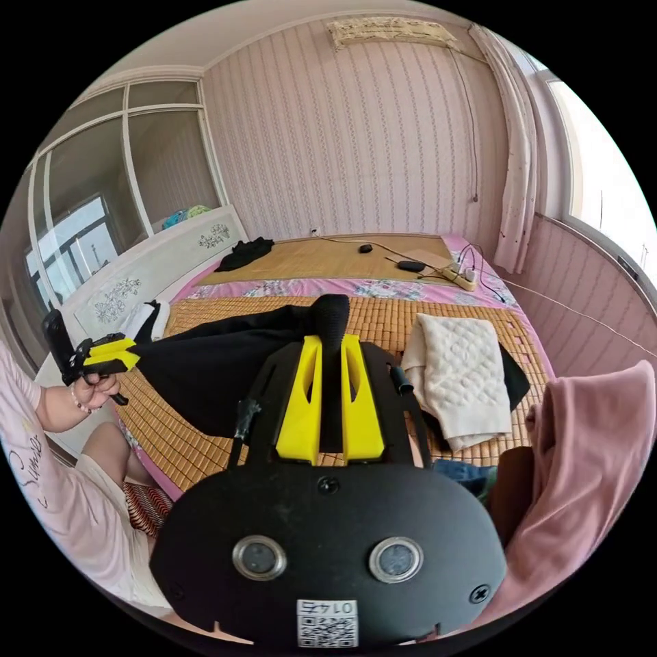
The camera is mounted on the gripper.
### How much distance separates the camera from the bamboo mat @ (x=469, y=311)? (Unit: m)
0.621

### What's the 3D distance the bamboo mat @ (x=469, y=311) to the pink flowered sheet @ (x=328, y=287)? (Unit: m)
0.619

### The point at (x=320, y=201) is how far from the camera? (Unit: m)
1.507

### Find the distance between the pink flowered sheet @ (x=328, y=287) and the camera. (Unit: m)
0.888

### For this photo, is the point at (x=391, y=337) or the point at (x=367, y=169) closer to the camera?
point at (x=391, y=337)

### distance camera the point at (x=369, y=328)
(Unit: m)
0.635

